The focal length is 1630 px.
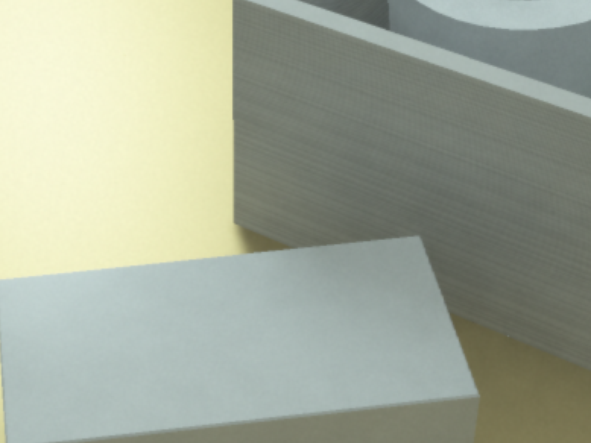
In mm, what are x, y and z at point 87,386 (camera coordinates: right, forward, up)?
(-74, 575, -59)

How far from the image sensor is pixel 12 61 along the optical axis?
825 mm

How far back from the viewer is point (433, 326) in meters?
0.603

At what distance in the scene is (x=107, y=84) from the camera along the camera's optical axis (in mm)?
811

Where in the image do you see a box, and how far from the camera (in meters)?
[231,390], 0.575 meters

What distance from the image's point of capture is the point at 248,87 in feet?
2.224

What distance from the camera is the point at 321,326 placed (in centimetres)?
60.1

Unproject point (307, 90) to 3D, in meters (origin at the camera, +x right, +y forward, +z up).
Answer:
(0.005, 0.661, 0.053)

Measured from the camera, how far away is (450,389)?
22.78 inches

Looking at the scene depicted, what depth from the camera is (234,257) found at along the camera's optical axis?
2.067 ft

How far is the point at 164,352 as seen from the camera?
1.932 ft
